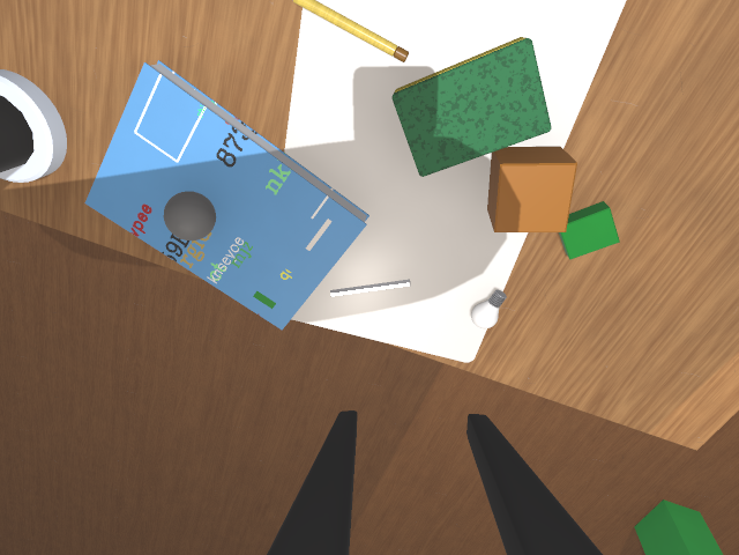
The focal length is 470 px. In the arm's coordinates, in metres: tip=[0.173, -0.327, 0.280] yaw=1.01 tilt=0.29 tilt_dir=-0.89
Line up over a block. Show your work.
Block: at (530, 189)
Spot straight below the gripper: (424, 144)
Offset right in the picture: about 0.077 m
Offset up in the picture: about -0.023 m
Picture right, in the arm's axes = (cos(yaw), sin(yaw)) = (cos(1.01), sin(1.01)) = (0.532, 0.847)
Picture up, in the arm's axes = (-sin(yaw), cos(yaw)) = (-0.847, 0.532)
Move = offset right * picture right + offset up * picture up = 0.077 * (0.532, 0.847) + (-0.023) * (-0.847, 0.532) = (0.060, 0.053) m
Goal = tip + move = (0.173, -0.327) + (0.060, 0.053) = (0.233, -0.274) m
Distance to move = sqrt(0.060^2 + 0.053^2) = 0.080 m
Already lined up (within 0.02 m)? 0.080 >= 0.02, so no
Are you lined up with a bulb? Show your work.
Bulb: at (487, 310)
Spot straight below the gripper: (424, 144)
Offset right in the picture: about 0.068 m
Offset up in the picture: about -0.144 m
Picture right, in the arm's axes = (cos(yaw), sin(yaw)) = (cos(1.01), sin(1.01)) = (0.532, 0.847)
Picture up, in the arm's axes = (-sin(yaw), cos(yaw)) = (-0.847, 0.532)
Move = offset right * picture right + offset up * picture up = 0.068 * (0.532, 0.847) + (-0.144) * (-0.847, 0.532) = (0.158, -0.019) m
Goal = tip + move = (0.173, -0.327) + (0.158, -0.019) = (0.331, -0.346) m
Distance to move = sqrt(0.158^2 + (-0.019)^2) = 0.159 m
Lined up (within 0.02 m)? 0.159 >= 0.02, so no
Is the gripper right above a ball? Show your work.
Ball: at (189, 215)
Spot straight below the gripper: (424, 144)
Offset right in the picture: about -0.175 m
Offset up in the picture: about -0.057 m
Picture right, in the arm's axes = (cos(yaw), sin(yaw)) = (cos(1.01), sin(1.01)) = (0.532, 0.847)
Picture up, in the arm's axes = (-sin(yaw), cos(yaw)) = (-0.847, 0.532)
Move = offset right * picture right + offset up * picture up = -0.175 * (0.532, 0.847) + (-0.057) * (-0.847, 0.532) = (-0.045, -0.179) m
Goal = tip + move = (0.173, -0.327) + (-0.045, -0.179) = (0.128, -0.506) m
Distance to move = sqrt((-0.045)^2 + (-0.179)^2) = 0.185 m
Lined up (within 0.02 m)? 0.185 >= 0.02, so no
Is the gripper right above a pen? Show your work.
Pen: at (353, 28)
Spot straight below the gripper: (424, 144)
Offset right in the picture: about -0.056 m
Offset up in the picture: about 0.074 m
Picture right, in the arm's axes = (cos(yaw), sin(yaw)) = (cos(1.01), sin(1.01)) = (0.532, 0.847)
Picture up, in the arm's axes = (-sin(yaw), cos(yaw)) = (-0.847, 0.532)
Move = offset right * picture right + offset up * picture up = -0.056 * (0.532, 0.847) + 0.074 * (-0.847, 0.532) = (-0.092, -0.008) m
Goal = tip + move = (0.173, -0.327) + (-0.092, -0.008) = (0.081, -0.335) m
Distance to move = sqrt((-0.092)^2 + (-0.008)^2) = 0.092 m
Lined up (within 0.02 m)? 0.092 >= 0.02, so no
